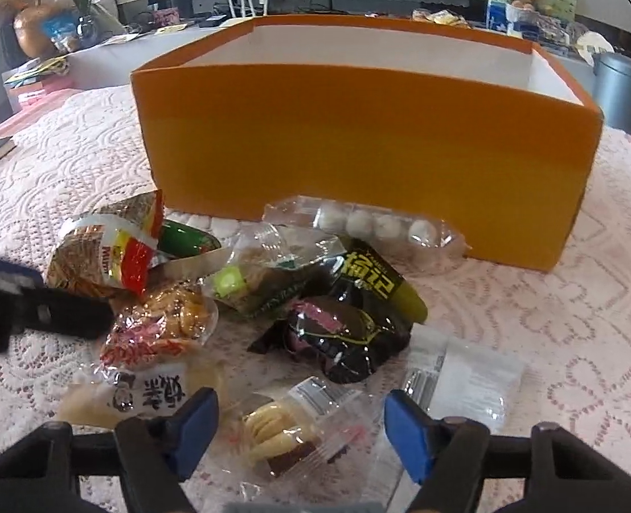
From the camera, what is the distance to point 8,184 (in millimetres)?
399

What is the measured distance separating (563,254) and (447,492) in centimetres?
26.4

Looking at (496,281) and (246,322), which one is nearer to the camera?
(246,322)

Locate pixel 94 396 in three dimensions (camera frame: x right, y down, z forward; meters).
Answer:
(-0.106, 0.065, 0.176)

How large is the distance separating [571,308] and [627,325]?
0.145ft

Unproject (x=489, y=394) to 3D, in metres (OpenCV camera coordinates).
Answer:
(0.082, 0.063, 0.180)

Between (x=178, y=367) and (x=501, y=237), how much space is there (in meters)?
0.202

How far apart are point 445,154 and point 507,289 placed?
0.092m

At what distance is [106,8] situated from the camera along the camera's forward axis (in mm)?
1801

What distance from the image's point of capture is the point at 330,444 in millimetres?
148

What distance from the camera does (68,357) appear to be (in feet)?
0.699

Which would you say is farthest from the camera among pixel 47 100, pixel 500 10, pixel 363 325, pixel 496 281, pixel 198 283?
pixel 500 10

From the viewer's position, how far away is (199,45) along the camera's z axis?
12.63 inches

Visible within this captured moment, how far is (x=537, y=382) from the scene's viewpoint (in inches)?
7.64

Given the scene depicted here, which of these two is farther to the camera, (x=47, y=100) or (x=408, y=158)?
(x=47, y=100)

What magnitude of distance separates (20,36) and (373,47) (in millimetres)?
2422

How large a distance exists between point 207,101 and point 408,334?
0.183 metres

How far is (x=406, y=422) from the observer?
0.104 metres

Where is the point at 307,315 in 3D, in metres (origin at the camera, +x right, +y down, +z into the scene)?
(-0.004, 0.027, 0.195)

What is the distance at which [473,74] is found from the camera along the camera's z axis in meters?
0.373

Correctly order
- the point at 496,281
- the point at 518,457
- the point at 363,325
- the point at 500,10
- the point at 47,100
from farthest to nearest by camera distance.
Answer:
1. the point at 500,10
2. the point at 47,100
3. the point at 496,281
4. the point at 363,325
5. the point at 518,457

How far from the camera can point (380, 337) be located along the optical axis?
0.650 ft

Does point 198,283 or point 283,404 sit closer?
point 283,404
